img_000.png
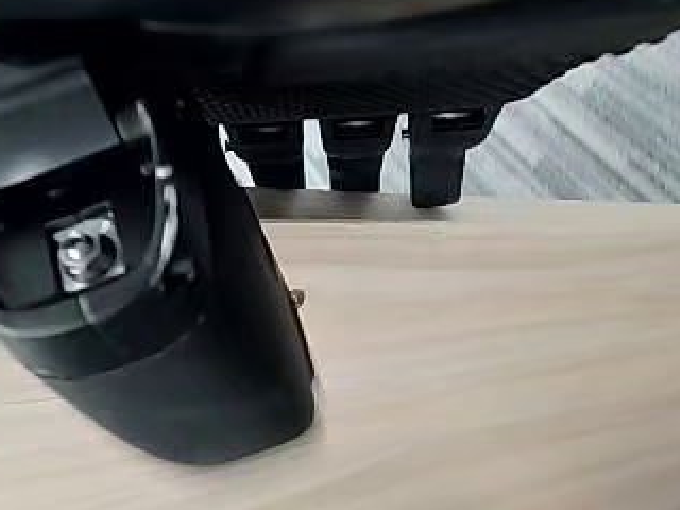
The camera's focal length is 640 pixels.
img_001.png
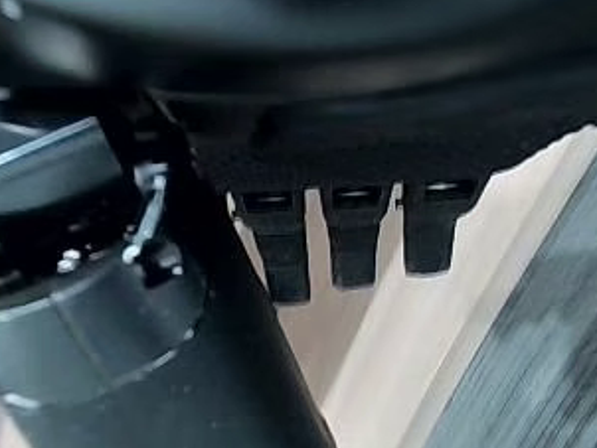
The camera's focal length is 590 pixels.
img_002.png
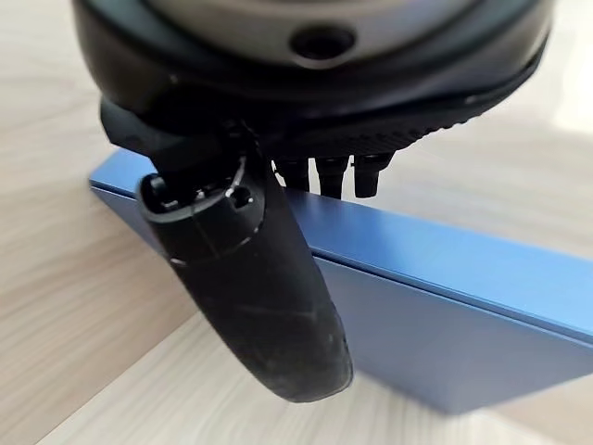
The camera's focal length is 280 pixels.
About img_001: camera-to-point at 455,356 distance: 53 centimeters
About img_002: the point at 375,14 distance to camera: 4 centimeters
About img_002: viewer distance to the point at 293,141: 7 centimeters
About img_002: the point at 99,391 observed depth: 26 centimeters
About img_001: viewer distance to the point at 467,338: 53 centimeters
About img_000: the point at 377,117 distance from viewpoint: 9 centimeters
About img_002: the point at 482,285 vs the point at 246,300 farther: The point at 482,285
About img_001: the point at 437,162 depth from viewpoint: 8 centimeters
